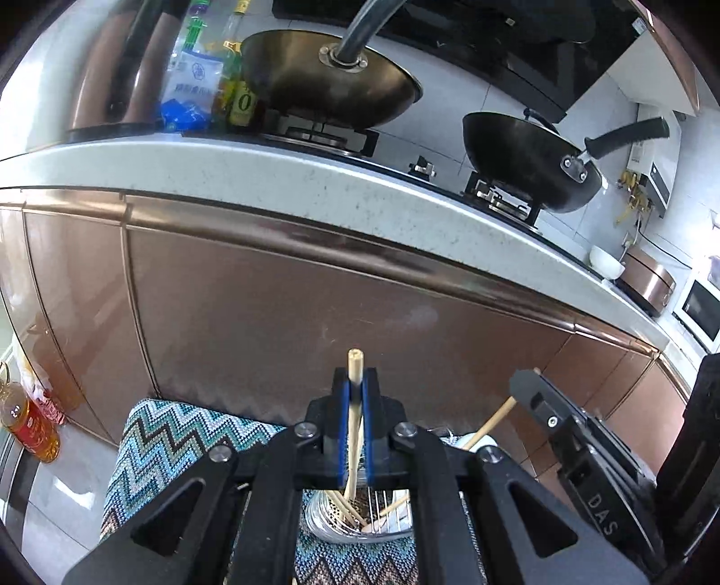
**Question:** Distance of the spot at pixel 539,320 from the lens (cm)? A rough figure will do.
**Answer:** ~28 centimeters

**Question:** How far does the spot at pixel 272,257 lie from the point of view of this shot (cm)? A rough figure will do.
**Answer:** ~22 centimeters

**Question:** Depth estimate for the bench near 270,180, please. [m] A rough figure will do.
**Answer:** ~0.18 meters

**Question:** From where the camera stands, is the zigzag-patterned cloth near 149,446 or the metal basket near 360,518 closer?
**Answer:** The metal basket

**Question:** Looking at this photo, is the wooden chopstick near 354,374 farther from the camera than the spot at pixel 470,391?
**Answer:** No

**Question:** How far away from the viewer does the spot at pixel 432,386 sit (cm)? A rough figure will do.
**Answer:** ~33 centimeters

